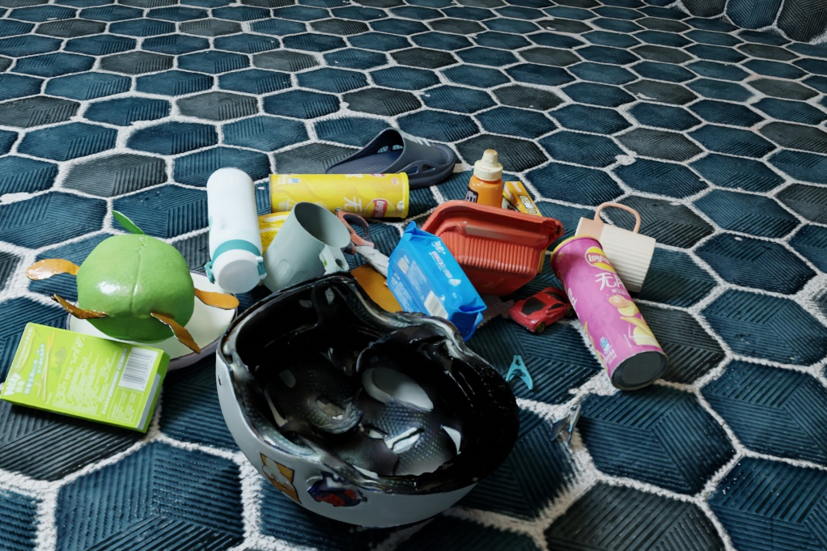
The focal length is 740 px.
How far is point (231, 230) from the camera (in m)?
0.934
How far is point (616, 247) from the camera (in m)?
0.998
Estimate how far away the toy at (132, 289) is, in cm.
81.8
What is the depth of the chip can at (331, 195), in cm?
115.0
